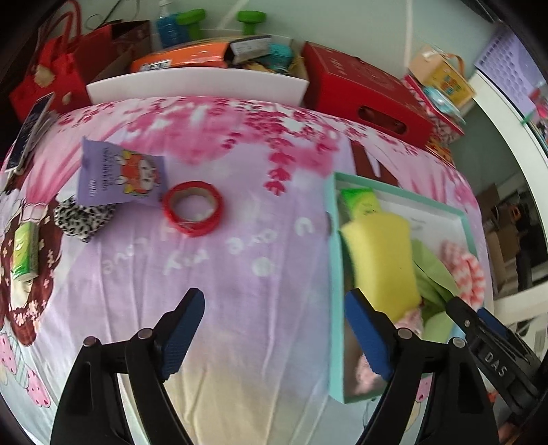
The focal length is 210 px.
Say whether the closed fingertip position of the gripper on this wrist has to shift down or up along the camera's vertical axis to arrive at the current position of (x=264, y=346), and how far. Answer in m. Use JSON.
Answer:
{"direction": "down", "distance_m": 0.060}

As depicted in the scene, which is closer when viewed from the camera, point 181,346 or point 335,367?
point 181,346

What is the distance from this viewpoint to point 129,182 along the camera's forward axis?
0.477 feet

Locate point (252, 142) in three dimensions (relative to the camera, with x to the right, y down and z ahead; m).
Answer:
(-0.025, -0.115, 0.241)

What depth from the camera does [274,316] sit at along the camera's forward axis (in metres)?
0.175

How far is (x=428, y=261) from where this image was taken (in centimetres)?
20.3

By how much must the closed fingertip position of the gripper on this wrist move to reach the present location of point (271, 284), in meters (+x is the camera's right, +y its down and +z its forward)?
(-0.001, 0.009, 0.055)

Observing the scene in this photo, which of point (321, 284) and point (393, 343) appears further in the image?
point (321, 284)

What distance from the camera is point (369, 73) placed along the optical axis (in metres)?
0.371

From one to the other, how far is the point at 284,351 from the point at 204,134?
0.840 feet

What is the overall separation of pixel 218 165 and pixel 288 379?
0.227m

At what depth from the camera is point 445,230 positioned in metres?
0.269

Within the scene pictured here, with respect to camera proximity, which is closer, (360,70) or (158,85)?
(158,85)

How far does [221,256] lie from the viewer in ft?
0.608

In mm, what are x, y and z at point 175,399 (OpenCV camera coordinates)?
(-84, 142, 126)

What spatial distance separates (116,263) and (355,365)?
0.828ft

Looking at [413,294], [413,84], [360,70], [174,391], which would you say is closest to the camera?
[174,391]

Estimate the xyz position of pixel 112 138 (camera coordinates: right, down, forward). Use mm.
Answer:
(-215, -130, 200)

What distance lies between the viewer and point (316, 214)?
8.84 inches

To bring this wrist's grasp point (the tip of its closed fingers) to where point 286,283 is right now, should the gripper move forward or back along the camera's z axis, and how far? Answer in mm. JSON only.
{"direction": "forward", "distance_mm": 58}

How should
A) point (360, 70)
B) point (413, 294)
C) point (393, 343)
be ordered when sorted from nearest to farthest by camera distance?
1. point (393, 343)
2. point (413, 294)
3. point (360, 70)

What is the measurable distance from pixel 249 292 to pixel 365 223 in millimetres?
115

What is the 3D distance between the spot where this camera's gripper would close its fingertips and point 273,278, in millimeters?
57

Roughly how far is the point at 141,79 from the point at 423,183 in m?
0.519

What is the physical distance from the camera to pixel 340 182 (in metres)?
0.222

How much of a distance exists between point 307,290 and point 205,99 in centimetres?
30.2

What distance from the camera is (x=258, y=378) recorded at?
5.94 inches
